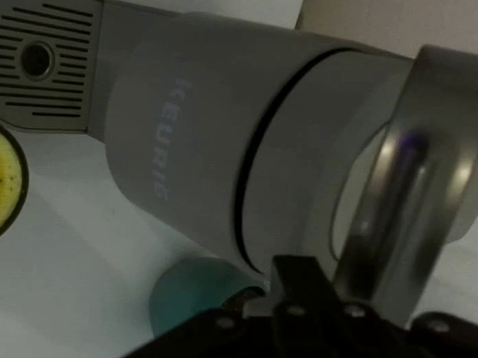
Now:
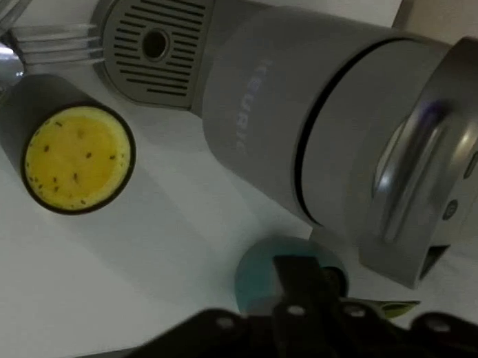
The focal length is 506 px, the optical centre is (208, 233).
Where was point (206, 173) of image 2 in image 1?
[110, 195]
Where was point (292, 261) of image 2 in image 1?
on the gripper
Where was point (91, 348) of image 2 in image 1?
out of view
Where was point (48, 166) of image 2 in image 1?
out of view
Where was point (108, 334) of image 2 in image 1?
out of view
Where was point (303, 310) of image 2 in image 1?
on the gripper
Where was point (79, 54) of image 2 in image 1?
out of view
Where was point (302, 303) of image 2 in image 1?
on the gripper
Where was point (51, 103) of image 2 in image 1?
out of view
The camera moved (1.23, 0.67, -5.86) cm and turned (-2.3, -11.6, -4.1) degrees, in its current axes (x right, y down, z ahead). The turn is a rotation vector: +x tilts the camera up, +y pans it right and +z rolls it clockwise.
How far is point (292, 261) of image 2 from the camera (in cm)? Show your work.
In image 1: it moves with the camera, so can't triangulate
Estimated depth ≈ 16.2 cm
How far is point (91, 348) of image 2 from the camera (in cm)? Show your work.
In image 1: out of view, so can't triangulate
Estimated depth ≈ 63.0 cm
